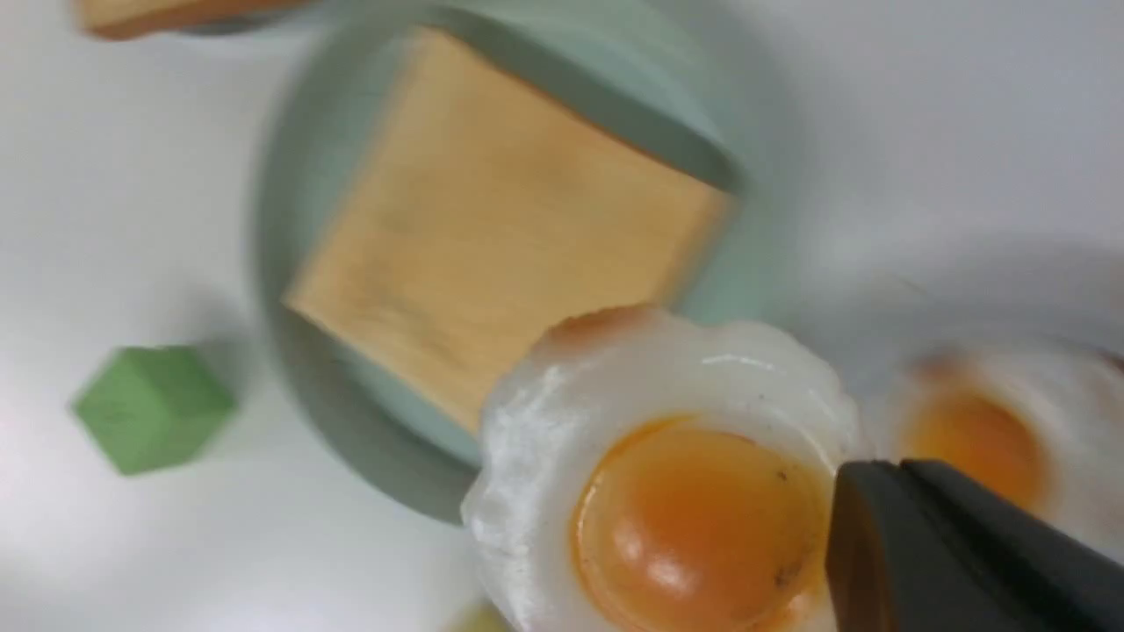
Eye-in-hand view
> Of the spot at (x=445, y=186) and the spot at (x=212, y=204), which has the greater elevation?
the spot at (x=445, y=186)
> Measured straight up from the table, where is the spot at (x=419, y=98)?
around 2.2 cm
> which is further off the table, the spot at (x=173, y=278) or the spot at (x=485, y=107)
the spot at (x=485, y=107)
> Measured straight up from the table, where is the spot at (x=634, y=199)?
around 1.7 cm
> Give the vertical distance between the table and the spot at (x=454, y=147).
around 2.2 cm
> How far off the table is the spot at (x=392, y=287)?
around 1.8 cm
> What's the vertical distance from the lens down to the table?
around 26.9 cm
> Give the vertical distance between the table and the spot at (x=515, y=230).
around 2.0 cm
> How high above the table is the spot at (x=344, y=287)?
around 1.8 cm
